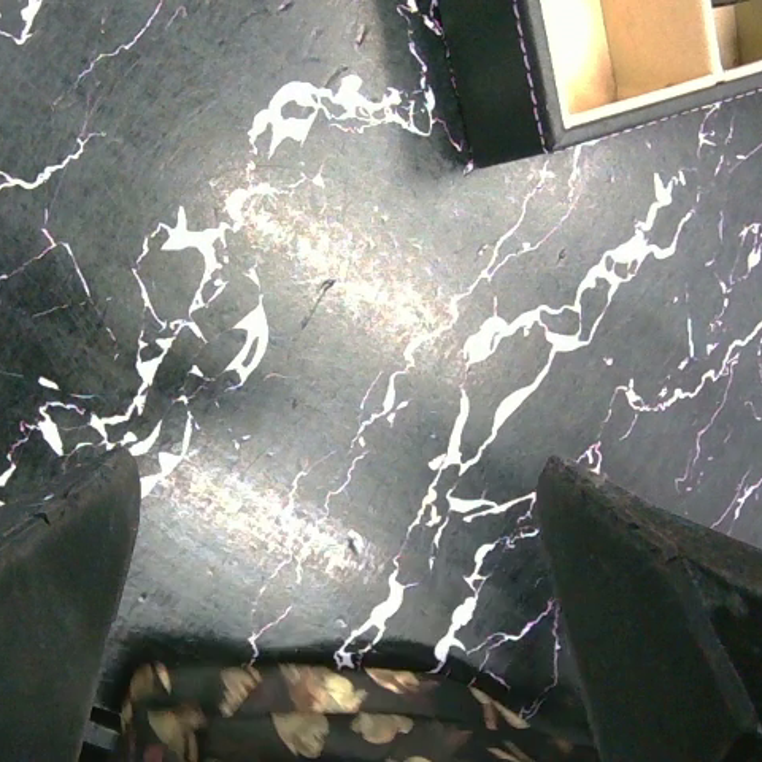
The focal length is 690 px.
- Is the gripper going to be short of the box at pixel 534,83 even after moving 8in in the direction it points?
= No
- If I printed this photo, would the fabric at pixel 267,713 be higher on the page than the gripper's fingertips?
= No
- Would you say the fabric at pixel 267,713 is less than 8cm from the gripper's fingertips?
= No
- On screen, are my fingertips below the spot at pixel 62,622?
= No
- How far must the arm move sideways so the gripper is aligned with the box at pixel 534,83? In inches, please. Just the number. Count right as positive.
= 2.2
